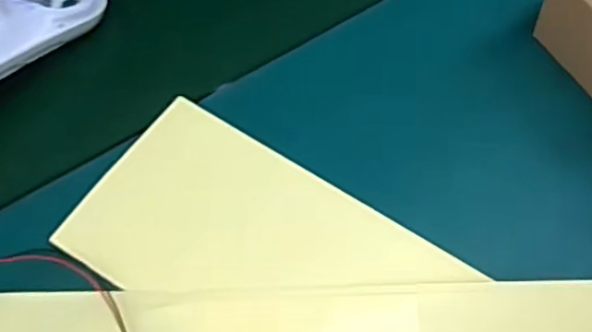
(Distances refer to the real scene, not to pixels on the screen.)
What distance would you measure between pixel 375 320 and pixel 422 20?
0.196 metres

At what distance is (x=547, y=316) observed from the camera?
0.332 m

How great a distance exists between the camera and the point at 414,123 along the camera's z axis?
0.391 m

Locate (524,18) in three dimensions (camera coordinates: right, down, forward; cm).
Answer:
(15.4, -9.9, 39.8)

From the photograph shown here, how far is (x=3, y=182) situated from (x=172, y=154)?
0.515ft

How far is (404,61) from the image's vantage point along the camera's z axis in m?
0.405

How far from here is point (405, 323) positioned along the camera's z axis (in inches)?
13.60

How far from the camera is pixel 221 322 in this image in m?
0.358

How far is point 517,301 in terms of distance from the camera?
0.338m

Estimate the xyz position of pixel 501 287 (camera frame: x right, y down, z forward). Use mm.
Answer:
(116, 68, 342)

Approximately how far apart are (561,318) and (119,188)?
263 millimetres

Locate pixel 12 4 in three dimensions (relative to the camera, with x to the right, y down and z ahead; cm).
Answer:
(-17.5, -10.5, 43.7)

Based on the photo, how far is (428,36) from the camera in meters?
0.406

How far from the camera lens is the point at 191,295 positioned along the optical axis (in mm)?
363

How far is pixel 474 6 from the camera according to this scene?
1.331ft
